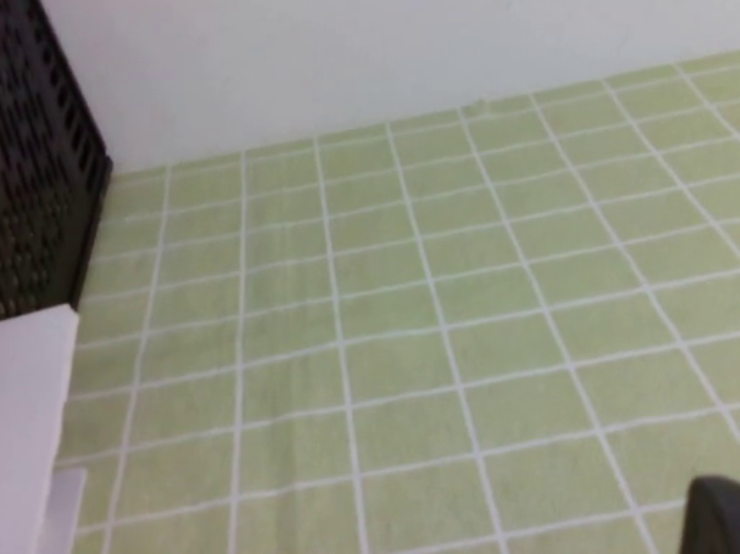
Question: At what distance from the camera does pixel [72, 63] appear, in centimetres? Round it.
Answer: Looks like 51 centimeters.

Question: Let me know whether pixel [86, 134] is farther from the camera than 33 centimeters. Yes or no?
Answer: Yes

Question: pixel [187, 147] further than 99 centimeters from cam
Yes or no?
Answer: No

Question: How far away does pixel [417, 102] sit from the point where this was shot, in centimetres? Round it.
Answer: Roughly 55 centimeters.

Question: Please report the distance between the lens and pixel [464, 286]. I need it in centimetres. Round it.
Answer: It's roughly 41 centimeters from the lens.

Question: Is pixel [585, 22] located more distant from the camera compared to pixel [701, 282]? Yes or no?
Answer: Yes

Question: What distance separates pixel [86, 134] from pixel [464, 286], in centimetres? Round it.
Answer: It's about 24 centimeters.

